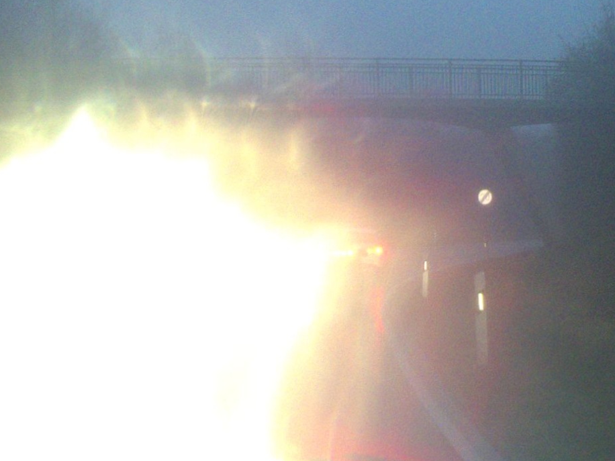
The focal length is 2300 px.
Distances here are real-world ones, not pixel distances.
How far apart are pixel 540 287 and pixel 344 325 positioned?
11.6 metres

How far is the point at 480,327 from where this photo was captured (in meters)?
26.0

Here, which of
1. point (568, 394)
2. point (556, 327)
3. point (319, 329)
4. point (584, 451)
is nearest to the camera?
point (584, 451)

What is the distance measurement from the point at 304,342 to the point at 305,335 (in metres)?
0.18

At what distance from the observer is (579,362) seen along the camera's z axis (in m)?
25.7

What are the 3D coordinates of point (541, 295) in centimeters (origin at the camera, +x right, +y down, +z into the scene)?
(264, 73, 2598)

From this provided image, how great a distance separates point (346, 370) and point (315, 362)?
518 mm

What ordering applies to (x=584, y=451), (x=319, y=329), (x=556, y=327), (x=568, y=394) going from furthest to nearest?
(x=319, y=329), (x=556, y=327), (x=568, y=394), (x=584, y=451)

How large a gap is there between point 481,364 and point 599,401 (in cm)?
572

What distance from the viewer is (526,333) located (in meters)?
25.9

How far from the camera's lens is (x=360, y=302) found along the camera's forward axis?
3747 cm

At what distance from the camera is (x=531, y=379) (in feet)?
77.6

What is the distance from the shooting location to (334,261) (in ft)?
123

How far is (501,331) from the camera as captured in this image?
26.0 metres

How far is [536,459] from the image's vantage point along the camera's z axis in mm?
16020

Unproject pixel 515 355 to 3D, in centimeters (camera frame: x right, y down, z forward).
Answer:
(236, 140, 2604)

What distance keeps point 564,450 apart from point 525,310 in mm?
10015

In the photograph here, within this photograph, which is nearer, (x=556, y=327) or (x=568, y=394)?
(x=568, y=394)

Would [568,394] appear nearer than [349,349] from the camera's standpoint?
Yes

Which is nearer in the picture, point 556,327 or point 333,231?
point 556,327

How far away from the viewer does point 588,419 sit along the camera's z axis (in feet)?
63.3

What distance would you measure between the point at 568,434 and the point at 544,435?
451mm

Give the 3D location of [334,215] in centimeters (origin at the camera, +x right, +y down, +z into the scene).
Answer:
(44, -24, 3752)
